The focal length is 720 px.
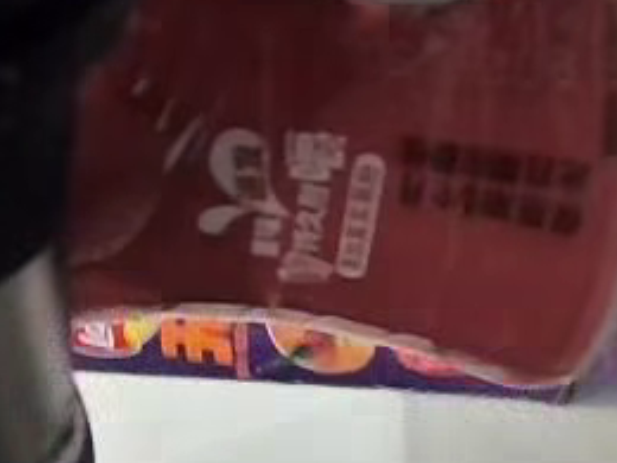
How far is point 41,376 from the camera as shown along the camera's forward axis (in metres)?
0.078

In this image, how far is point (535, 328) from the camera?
0.320ft

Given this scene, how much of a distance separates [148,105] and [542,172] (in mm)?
49

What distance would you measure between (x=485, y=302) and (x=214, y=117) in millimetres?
41

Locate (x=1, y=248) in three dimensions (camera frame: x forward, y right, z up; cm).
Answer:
(6.4, -2.9, -0.2)

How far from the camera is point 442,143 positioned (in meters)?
0.091

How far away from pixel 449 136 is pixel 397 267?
0.018 m

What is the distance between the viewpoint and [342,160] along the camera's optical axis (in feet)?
0.294

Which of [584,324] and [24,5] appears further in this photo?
[584,324]

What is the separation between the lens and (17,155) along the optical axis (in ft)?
0.194

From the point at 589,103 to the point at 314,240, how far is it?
3.8 cm

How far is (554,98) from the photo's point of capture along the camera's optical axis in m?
0.092

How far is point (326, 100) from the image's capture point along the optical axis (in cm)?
8.9

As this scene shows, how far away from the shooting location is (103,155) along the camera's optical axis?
85mm

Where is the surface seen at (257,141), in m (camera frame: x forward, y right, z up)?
(0.088, -0.006, 0.011)

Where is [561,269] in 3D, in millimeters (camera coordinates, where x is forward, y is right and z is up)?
(95, 31, -4)

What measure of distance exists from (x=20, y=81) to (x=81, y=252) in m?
0.036

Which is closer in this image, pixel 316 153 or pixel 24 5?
pixel 24 5

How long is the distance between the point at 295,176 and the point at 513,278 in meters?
0.030

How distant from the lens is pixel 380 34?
0.293ft

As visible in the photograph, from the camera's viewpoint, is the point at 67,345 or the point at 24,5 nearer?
the point at 24,5
